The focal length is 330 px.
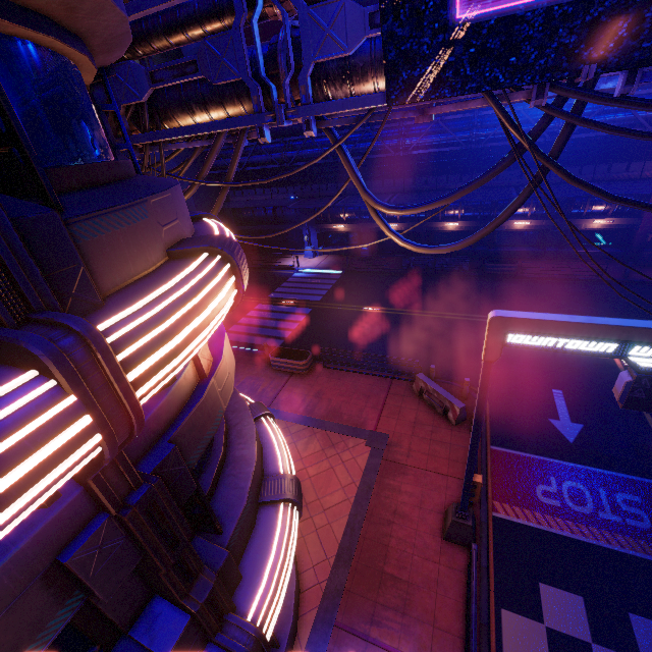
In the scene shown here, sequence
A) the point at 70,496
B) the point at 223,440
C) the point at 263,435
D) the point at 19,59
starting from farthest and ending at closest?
the point at 263,435 > the point at 223,440 > the point at 19,59 > the point at 70,496

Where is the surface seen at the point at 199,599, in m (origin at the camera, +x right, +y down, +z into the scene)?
(-1.53, 3.30, 3.93)

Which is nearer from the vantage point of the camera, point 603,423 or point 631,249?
point 603,423

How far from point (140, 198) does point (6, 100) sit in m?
1.09

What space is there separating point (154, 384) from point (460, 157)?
29469 millimetres

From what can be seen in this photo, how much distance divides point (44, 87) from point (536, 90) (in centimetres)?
628

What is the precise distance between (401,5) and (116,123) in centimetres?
750

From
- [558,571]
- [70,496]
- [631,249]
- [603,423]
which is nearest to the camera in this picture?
[70,496]

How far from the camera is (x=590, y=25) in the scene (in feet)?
14.1

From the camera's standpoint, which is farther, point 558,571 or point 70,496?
point 558,571

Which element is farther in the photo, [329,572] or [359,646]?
[329,572]

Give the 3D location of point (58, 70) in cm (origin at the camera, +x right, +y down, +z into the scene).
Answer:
(-273, -260, 332)

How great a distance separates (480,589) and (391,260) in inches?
981

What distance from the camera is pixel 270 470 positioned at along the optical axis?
21.7ft

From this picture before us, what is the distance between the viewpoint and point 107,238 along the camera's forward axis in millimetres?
2824

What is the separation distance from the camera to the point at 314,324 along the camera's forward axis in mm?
21484

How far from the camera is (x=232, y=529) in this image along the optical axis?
500 centimetres

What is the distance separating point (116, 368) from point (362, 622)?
31.1 ft

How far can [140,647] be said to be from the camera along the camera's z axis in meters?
3.86

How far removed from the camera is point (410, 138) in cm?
2417

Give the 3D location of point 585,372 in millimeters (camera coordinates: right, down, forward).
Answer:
(11824, 2114, 14867)

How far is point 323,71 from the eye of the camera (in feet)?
20.6

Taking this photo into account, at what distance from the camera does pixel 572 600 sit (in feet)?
26.5
